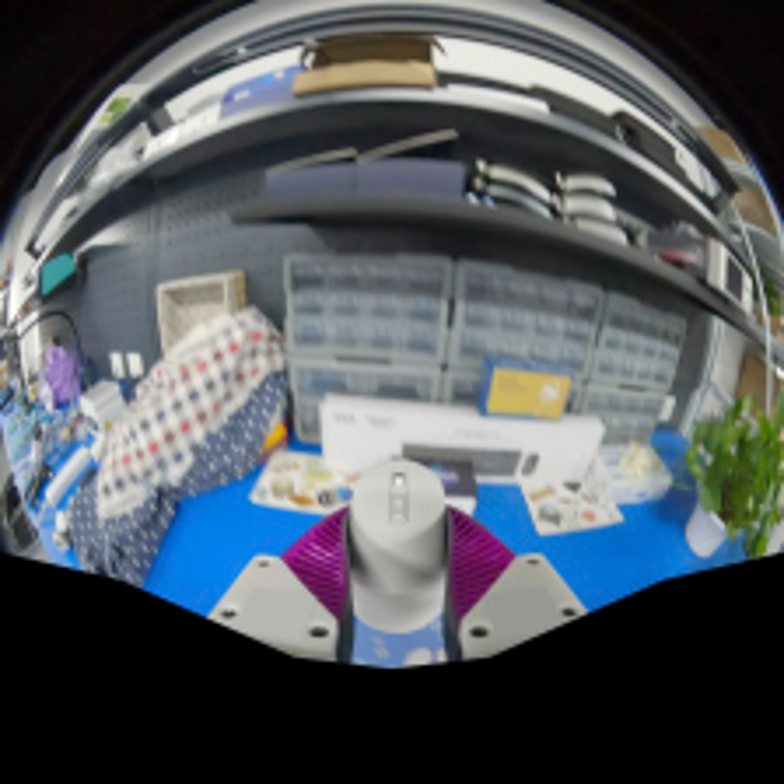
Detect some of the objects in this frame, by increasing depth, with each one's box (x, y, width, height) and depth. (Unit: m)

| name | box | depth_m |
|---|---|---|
| checkered cloth | [70, 308, 217, 276] | 0.446 |
| yellow and blue box | [476, 357, 94, 63] | 0.462 |
| sticker sheet | [522, 458, 101, 78] | 0.471 |
| clear plastic drawer organizer | [448, 259, 154, 119] | 0.476 |
| clear plastic drawer organizer | [284, 256, 168, 108] | 0.499 |
| sticker sheet | [252, 452, 108, 62] | 0.525 |

